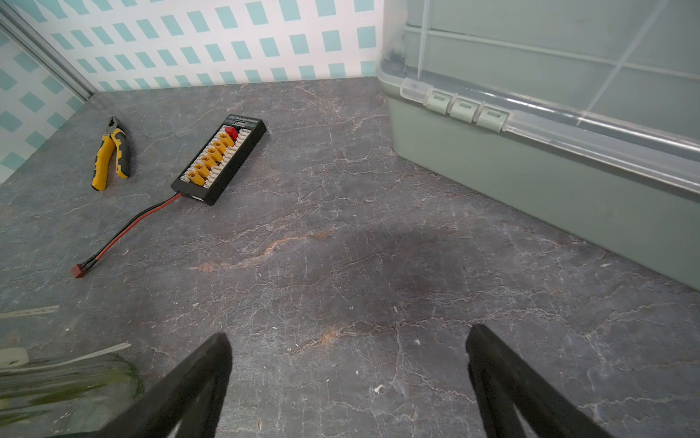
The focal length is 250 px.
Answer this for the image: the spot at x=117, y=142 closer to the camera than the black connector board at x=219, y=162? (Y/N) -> N
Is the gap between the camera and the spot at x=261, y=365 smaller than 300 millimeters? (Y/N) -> Y
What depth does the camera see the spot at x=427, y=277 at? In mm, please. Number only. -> 237
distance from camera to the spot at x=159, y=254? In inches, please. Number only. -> 12.2
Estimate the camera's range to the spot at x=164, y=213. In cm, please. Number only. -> 34.5
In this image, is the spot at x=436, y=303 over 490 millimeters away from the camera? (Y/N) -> N
